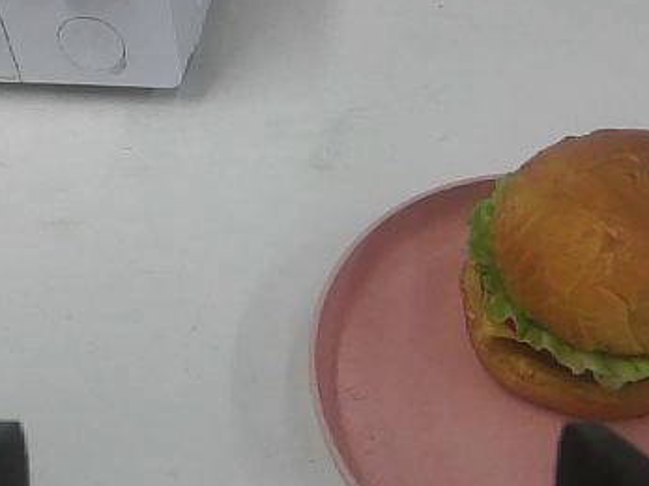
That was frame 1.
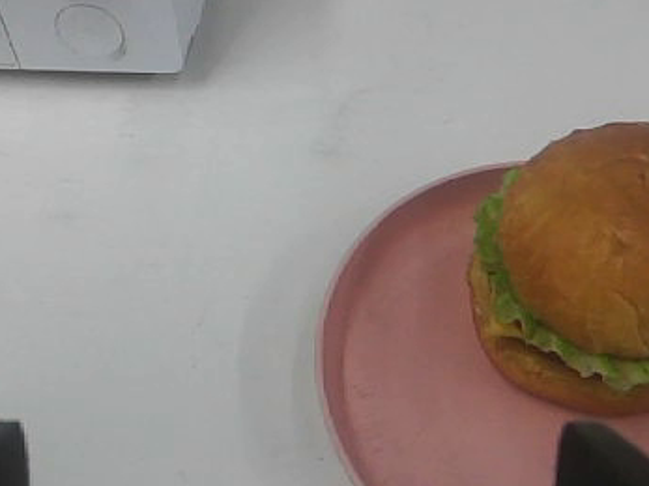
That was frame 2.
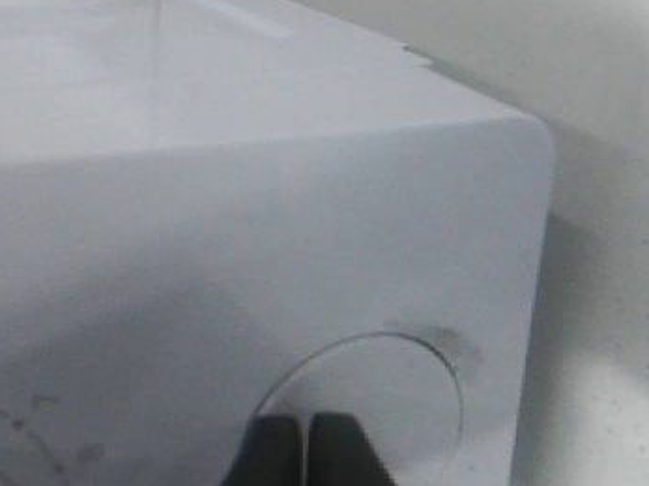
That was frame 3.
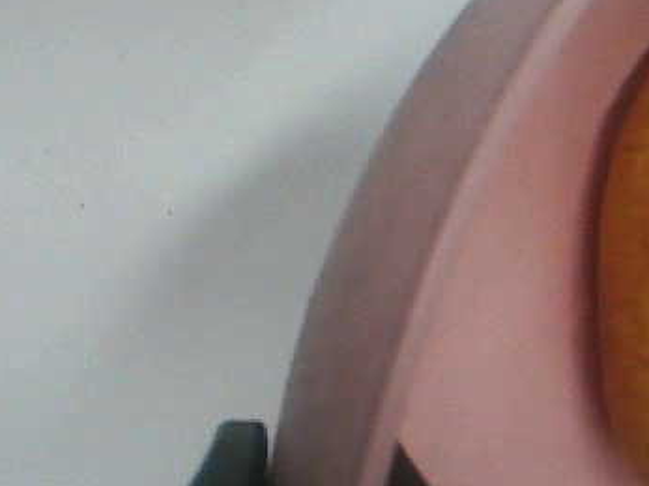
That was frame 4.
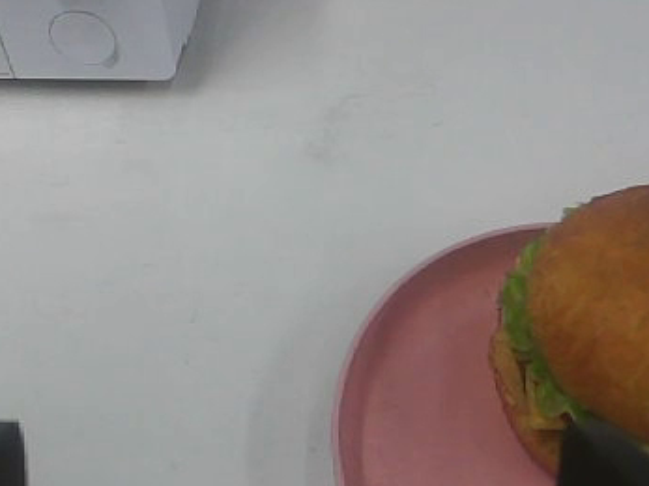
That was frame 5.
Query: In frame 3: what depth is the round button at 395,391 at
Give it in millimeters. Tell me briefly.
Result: Roughly 128 millimetres.
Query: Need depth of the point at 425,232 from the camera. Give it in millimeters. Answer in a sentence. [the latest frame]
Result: I'd estimate 466 millimetres.
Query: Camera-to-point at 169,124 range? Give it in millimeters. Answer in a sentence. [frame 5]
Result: It's 522 millimetres away.
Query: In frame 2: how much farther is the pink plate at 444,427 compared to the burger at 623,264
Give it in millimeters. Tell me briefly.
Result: By about 61 millimetres.
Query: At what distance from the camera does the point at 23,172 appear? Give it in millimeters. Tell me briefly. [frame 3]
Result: 96 millimetres, roughly.
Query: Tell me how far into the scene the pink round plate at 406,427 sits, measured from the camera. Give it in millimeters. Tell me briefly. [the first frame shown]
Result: About 395 millimetres.
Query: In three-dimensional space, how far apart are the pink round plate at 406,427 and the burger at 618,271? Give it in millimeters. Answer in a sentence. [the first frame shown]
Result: It's about 113 millimetres.
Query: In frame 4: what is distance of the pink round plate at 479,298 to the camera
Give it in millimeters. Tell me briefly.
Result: Roughly 140 millimetres.
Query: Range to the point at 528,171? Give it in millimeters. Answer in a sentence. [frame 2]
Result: The point at 528,171 sits about 376 millimetres away.
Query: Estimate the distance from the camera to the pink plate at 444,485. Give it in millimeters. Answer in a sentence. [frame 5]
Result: It's about 374 millimetres away.
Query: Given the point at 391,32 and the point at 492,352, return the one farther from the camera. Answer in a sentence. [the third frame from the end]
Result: I think the point at 391,32.
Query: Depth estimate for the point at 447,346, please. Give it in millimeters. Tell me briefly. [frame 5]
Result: Somewhere near 413 millimetres.
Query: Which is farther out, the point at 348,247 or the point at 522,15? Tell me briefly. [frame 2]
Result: Farther: the point at 522,15
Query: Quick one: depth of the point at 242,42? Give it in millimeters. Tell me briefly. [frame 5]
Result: Roughly 569 millimetres from the viewpoint.
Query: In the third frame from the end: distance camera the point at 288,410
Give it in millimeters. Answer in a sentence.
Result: The depth is 121 millimetres.
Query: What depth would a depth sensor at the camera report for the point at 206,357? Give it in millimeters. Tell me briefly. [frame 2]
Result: Approximately 419 millimetres.
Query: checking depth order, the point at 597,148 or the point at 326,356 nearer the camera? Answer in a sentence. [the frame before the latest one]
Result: The point at 326,356 is in front.
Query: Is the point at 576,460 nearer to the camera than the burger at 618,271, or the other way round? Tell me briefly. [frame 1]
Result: The point at 576,460, by the look of it.
